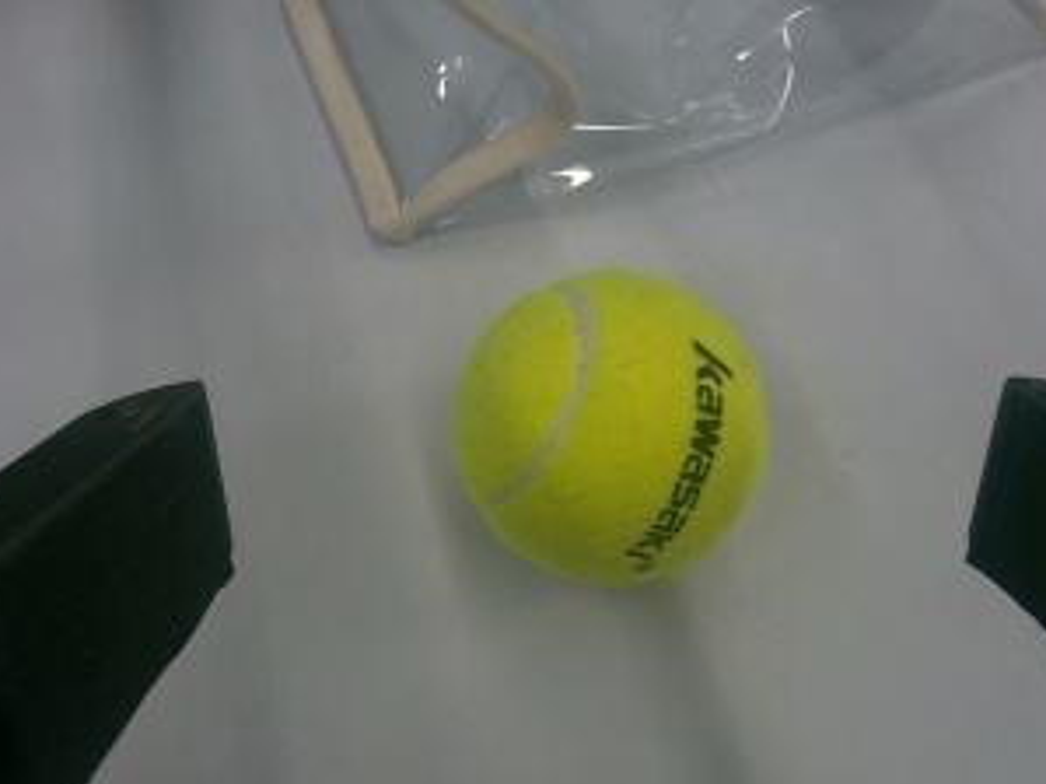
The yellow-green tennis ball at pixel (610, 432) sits 136 millimeters from the camera.
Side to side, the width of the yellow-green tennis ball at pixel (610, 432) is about 61 millimeters.
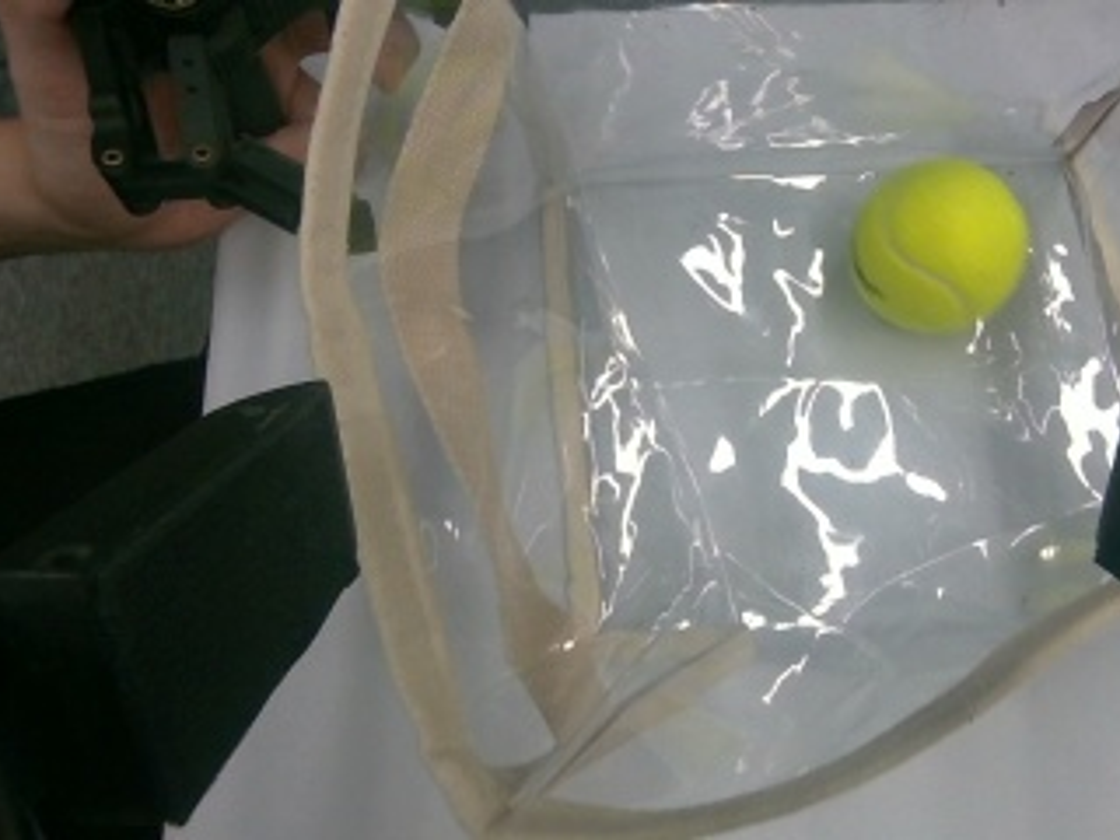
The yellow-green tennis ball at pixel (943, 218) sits 269 millimeters from the camera.
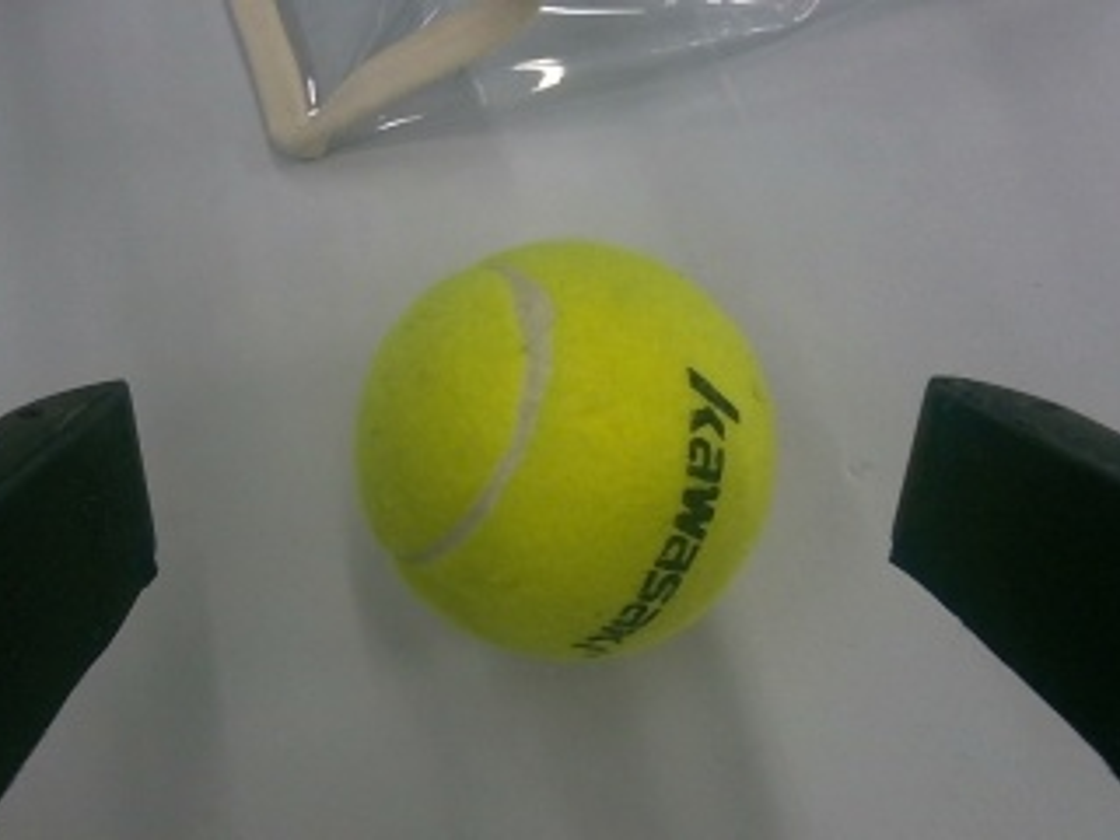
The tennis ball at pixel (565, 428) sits 95 millimeters from the camera.
